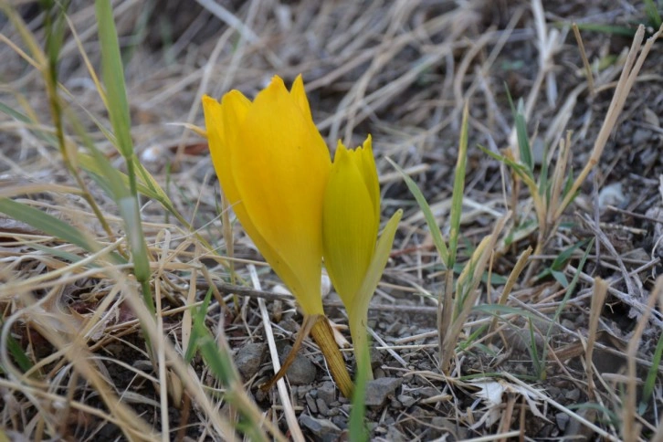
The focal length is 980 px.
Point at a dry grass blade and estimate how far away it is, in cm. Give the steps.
Location: (469, 289)
Edges: (442, 370), (508, 213)
Size in the image = √((508 - 442)² + (370 - 213)²) = 170 px
Real size ≈ 3.8 cm
Distance = focal length × real size / size in the image = 980 × 3.8 / 170 = 21.9 cm
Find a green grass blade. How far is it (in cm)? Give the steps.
Location: (457, 190)
Edges: (450, 267), (467, 104)
Size in the image = √((467 - 450)² + (267 - 104)²) = 164 px
Real size ≈ 3.7 cm
Distance = focal length × real size / size in the image = 980 × 3.7 / 164 = 22.1 cm
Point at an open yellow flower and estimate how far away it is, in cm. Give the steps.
Location: (279, 191)
Edges: (238, 92), (348, 396)
Size in the image = √((348 - 238)² + (396 - 92)²) = 323 px
Real size ≈ 6.6 cm
Distance = focal length × real size / size in the image = 980 × 6.6 / 323 = 20.0 cm
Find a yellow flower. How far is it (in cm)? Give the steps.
Location: (355, 233)
Edges: (353, 151), (370, 375)
Size in the image = √((370 - 353)² + (375 - 151)²) = 225 px
Real size ≈ 4.7 cm
Distance = focal length × real size / size in the image = 980 × 4.7 / 225 = 20.5 cm
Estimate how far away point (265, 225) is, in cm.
20.5
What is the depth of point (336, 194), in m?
0.201
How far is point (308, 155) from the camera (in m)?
0.200
